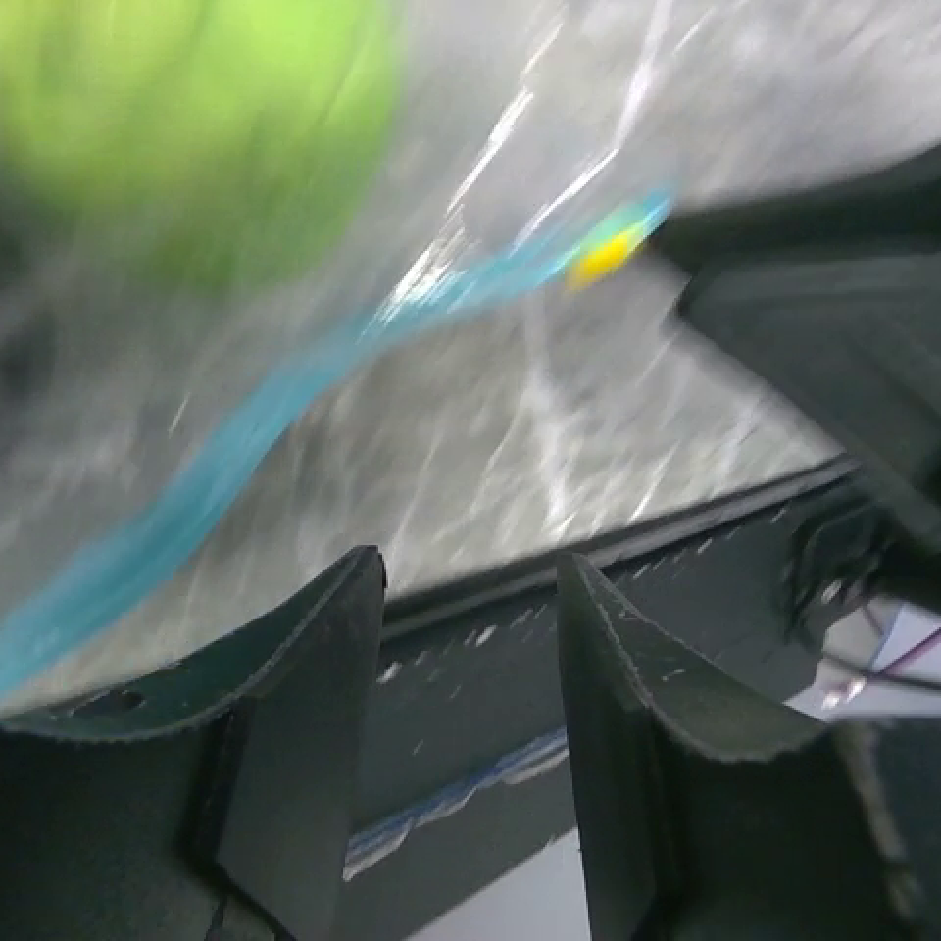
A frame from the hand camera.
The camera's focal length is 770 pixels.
distance, fingertips to the green round fruit	0.11 metres.
the teal-blue zip strip L/R	Left.
the teal-blue zip strip z distance from camera	0.18 metres.
